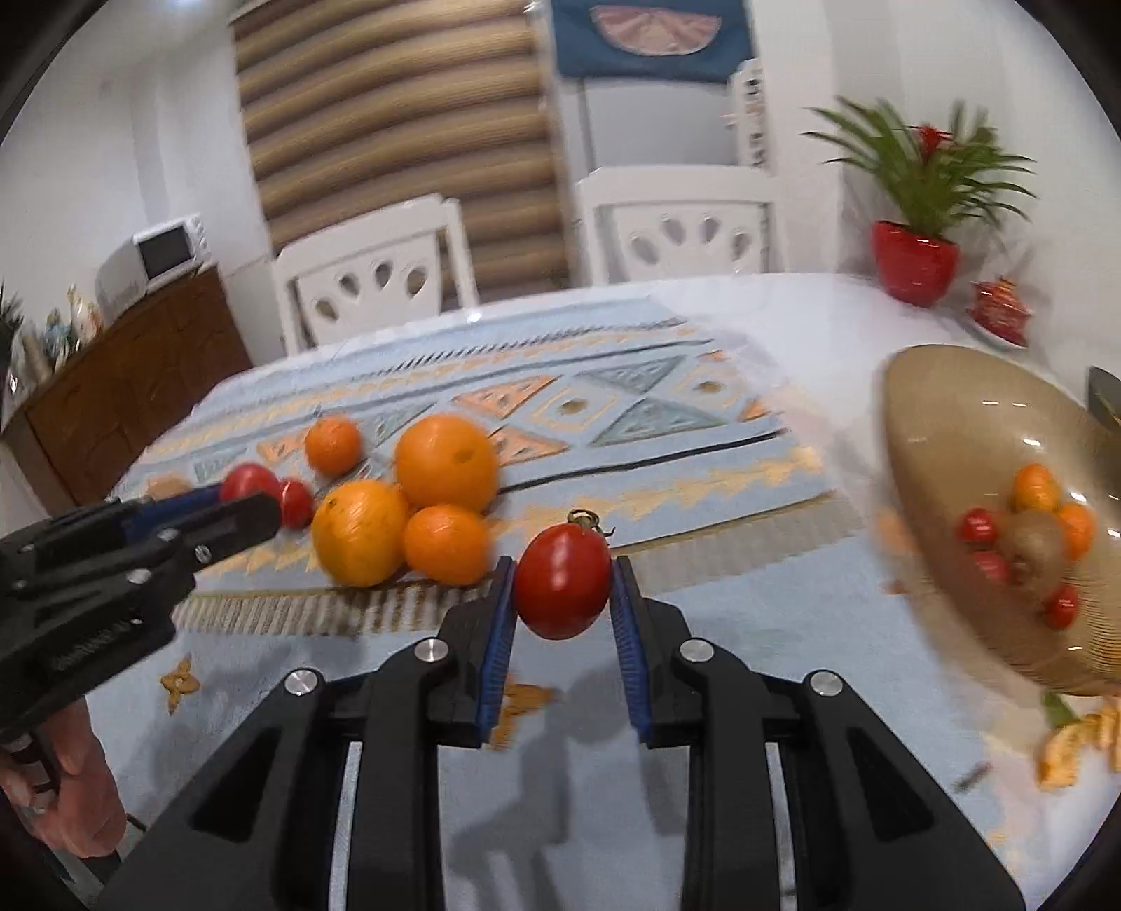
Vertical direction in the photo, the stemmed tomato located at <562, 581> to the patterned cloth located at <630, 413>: up.
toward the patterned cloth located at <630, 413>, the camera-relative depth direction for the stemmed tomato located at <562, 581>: farther
